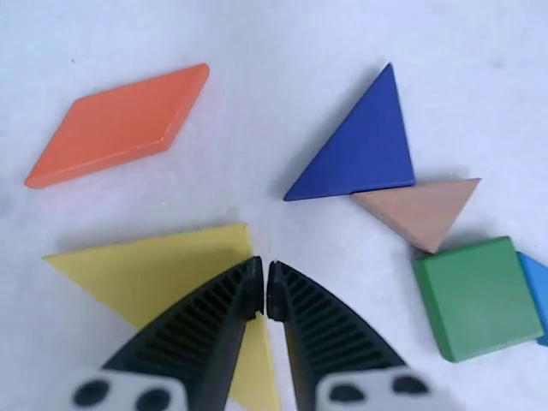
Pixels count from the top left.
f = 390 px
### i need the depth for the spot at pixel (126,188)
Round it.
6 in

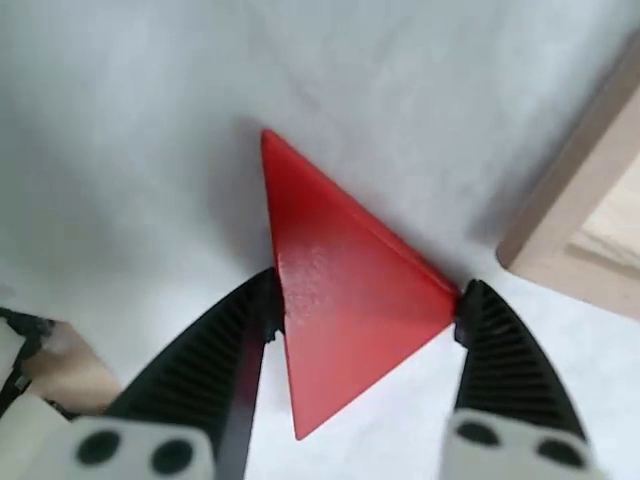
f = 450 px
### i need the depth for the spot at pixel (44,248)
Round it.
5 in

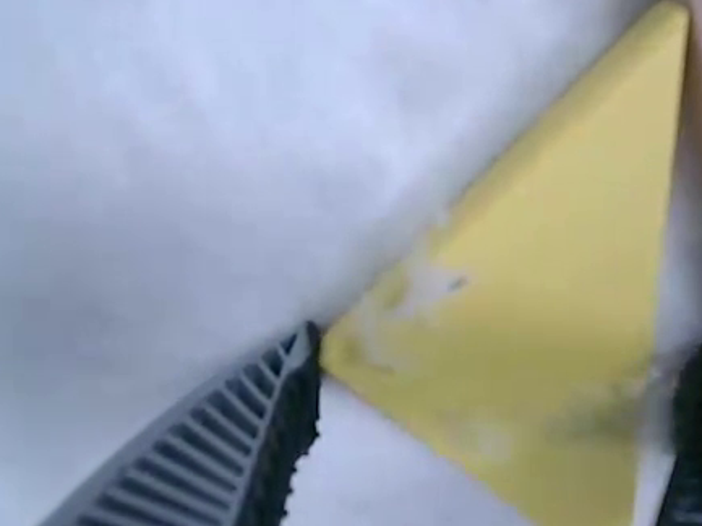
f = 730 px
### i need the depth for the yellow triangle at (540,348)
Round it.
5 in

